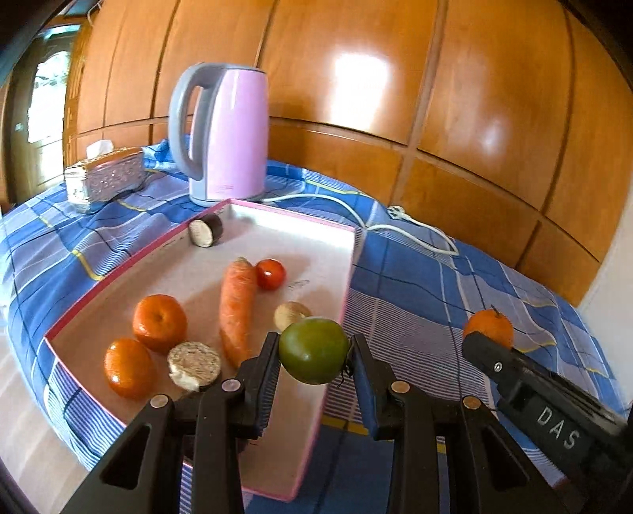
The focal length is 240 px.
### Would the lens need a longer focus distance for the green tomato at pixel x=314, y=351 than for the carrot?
no

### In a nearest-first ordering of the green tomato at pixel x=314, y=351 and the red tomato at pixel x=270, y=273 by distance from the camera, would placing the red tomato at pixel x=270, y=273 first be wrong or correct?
wrong

